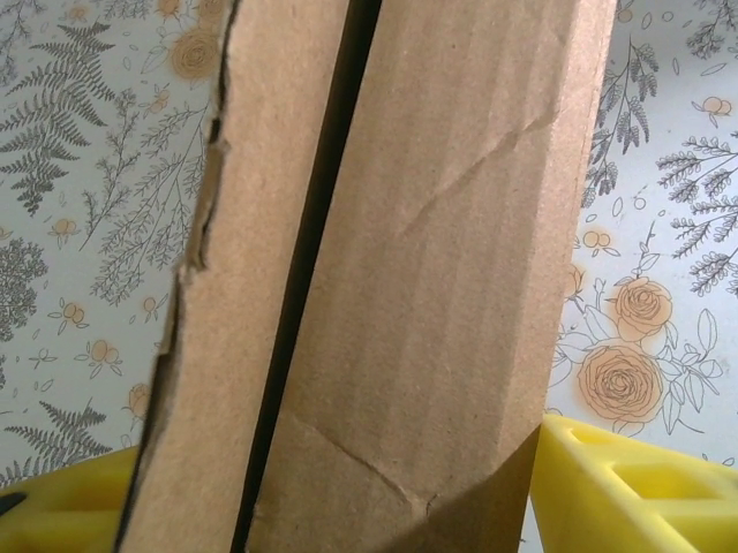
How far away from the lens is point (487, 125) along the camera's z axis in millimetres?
82

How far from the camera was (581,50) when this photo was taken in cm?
8.4

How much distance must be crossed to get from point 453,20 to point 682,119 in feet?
0.74

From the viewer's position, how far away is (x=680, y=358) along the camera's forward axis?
0.22m

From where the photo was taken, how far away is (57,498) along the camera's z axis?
2.50 inches

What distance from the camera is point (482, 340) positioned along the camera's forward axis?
7.7cm

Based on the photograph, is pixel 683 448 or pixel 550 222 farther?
pixel 683 448

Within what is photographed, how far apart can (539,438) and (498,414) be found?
0.041ft

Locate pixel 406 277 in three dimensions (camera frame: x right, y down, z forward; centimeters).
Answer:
(0.6, 0.0, 8.0)

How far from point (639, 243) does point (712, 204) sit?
0.04m

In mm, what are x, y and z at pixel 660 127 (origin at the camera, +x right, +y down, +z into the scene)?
(159, -83, 245)

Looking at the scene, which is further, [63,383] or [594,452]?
[63,383]

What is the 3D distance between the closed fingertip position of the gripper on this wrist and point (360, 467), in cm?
1.9

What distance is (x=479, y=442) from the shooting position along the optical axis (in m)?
0.07

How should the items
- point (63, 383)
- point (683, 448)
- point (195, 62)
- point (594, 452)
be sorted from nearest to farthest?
point (594, 452) < point (683, 448) < point (63, 383) < point (195, 62)

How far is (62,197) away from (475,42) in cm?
33.0

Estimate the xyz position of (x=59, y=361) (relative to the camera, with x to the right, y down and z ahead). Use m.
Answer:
(-0.201, 0.054, 0.285)

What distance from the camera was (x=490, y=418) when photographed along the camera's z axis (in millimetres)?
75

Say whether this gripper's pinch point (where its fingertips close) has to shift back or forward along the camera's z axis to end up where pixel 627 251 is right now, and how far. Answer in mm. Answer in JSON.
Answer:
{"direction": "forward", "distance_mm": 141}

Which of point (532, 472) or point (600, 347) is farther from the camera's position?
point (600, 347)

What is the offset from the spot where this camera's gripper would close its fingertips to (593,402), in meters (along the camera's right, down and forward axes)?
(0.108, 0.028, 0.128)

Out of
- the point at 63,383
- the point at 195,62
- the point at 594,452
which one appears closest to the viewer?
the point at 594,452

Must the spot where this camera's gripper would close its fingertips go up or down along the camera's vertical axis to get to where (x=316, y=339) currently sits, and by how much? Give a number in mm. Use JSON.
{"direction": "up", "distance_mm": 23}

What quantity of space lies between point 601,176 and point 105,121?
1.090ft

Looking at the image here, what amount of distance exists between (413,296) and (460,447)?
2.7 centimetres

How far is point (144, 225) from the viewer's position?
295mm

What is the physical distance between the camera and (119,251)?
29.4cm
